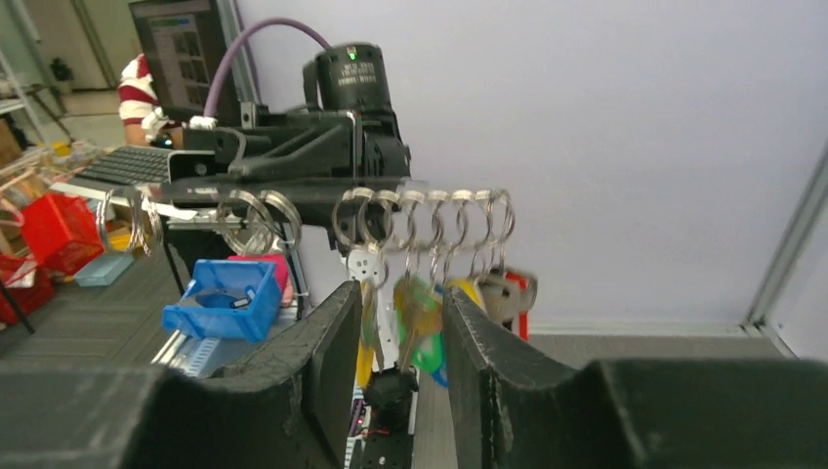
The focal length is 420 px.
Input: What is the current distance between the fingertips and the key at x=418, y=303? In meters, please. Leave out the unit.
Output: 0.009
